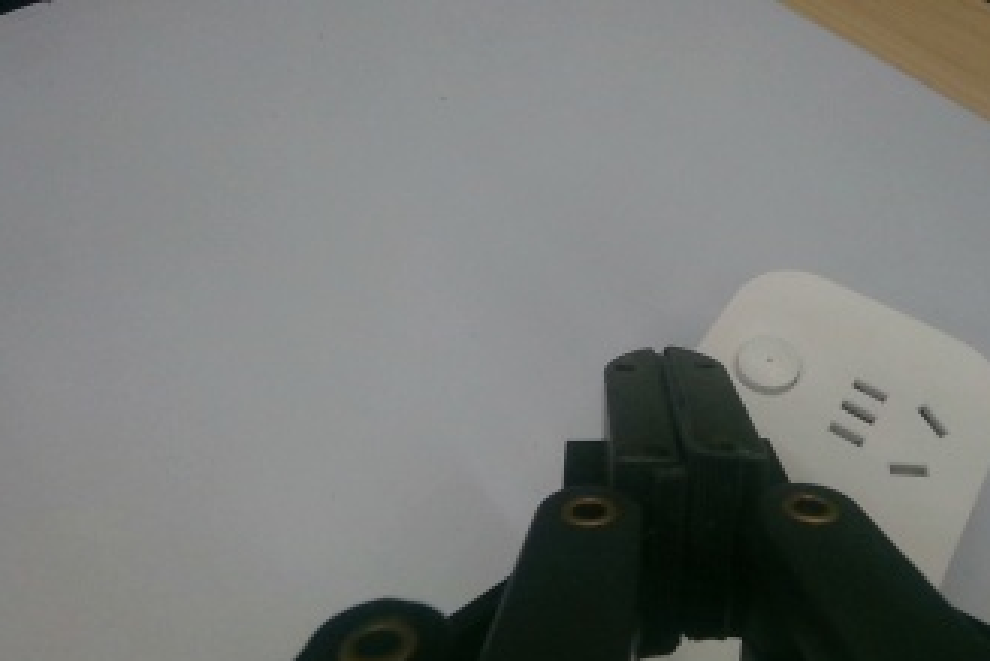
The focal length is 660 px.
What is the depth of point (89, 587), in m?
0.165
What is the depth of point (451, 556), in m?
0.166
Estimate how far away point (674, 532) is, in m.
0.077
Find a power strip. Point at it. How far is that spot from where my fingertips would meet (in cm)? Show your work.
Where the fingertips would meet: pixel (639, 400), depth ≈ 11.2 cm
Power strip: pixel (873, 396), depth ≈ 14.8 cm
Ahead = object depth - fingertip depth = 14.8 - 11.2 = 3.6 cm
Right of the fingertips ≈ 5.6 cm
Down from the fingertips ≈ 0.1 cm
Total distance = √(ahead² + right² + down²) = √(3.6² + 5.6² + 0.1²) = 6.7 cm
